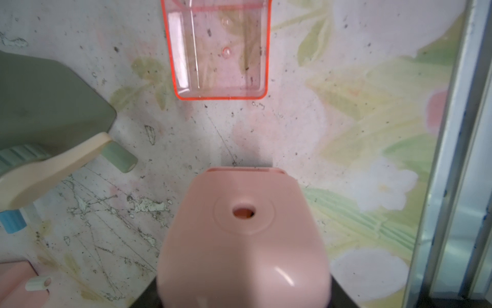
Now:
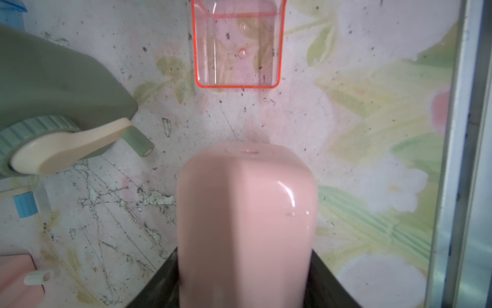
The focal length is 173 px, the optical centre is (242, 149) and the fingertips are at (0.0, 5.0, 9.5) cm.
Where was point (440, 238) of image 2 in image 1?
[424, 232]
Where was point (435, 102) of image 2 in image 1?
[432, 102]
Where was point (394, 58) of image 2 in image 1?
[392, 55]
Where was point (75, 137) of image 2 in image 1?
[45, 166]
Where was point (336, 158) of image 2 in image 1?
[327, 161]
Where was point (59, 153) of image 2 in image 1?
[29, 186]
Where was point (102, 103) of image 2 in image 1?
[73, 121]
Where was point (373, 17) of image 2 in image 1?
[372, 9]
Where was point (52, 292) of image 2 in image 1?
[56, 292]
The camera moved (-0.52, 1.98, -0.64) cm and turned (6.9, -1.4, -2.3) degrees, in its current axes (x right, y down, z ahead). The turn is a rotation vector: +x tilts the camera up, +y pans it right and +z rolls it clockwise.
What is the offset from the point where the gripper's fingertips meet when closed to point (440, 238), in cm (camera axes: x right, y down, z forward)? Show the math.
Same point in image 1: (424, 232)
Lens distortion: small
Corrected for the turn = (424, 232) rotated by (-6.9, 1.4, 2.3) degrees = (443, 271)
Disparity in y = 271 - 238 = 33 px
Pixels from centre = 271 - 149 = 122 px
Depth = (focal length * move down - pixels from centre * move ahead) / disparity = (173 * 1.98 - 122 * (-0.64)) / 33 = (342.54 - (-78.08)) / 33 = 420.62 / 33 = 12.7 cm
Right of the camera: about 14.6 cm
Down from the camera: about 6.2 cm
Offset = (right, down, depth) - fingertips = (14.6, 6.2, 12.7) - (0.0, 5.0, 9.5) = (14.6, 1.2, 3.2) cm
Would the fingertips close on that exact spot? no
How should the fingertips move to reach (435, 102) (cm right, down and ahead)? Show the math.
Same point in image 1: (432, 102)
Lens distortion: small
Corrected for the turn = (432, 102) rotated by (-6.9, 1.4, 2.3) degrees = (438, 130)
Disparity in y = 130 - 102 = 28 px
Pixels from centre = 130 - 149 = -19 px
Depth = (focal length * move down - pixels from centre * move ahead) / disparity = (173 * 1.98 - (-19) * (-0.64)) / 28 = (342.54 - 12.16) / 28 = 330.38 / 28 = 11.8 cm
Right of the camera: about 13.2 cm
Down from the camera: about -3.0 cm
Offset = (right, down, depth) - fingertips = (13.2, -3.0, 11.8) - (0.0, 5.0, 9.5) = (13.2, -8.0, 2.3) cm
Would the fingertips close on that exact spot? no
